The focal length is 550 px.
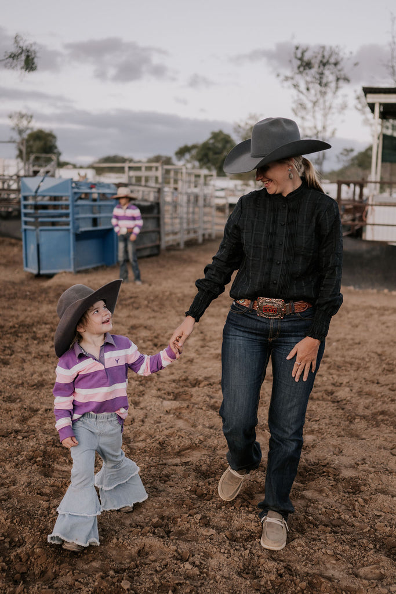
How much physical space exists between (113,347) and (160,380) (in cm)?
229

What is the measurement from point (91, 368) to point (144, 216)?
11415 millimetres

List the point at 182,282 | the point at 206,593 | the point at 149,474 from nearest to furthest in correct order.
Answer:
the point at 206,593 → the point at 149,474 → the point at 182,282

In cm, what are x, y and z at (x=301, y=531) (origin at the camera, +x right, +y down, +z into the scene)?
(49, 111, 260)

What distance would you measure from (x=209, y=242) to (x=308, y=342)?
1665 cm

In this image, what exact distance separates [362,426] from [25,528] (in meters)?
2.39

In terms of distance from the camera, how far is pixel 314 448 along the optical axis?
11.6 feet

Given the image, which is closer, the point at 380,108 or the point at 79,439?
the point at 79,439

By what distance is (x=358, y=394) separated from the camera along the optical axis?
14.7 ft

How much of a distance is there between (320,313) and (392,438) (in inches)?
72.5

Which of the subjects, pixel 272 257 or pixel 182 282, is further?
pixel 182 282

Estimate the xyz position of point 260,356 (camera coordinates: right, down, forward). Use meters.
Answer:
(0.28, 0.27, 2.44)

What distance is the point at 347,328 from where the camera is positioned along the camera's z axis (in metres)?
6.74

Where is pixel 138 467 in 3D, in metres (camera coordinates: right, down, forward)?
(-0.30, 0.86, 2.74)

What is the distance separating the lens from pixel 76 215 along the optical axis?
10484 millimetres

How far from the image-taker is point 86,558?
7.64ft

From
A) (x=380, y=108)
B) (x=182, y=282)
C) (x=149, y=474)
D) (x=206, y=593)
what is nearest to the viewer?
(x=206, y=593)

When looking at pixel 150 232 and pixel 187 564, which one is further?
pixel 150 232

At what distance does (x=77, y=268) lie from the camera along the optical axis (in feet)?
34.8

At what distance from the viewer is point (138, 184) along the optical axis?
44.2 ft

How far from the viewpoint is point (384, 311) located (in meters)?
7.76

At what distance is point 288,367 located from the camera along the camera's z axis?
2355 mm

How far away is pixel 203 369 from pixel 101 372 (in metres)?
2.72
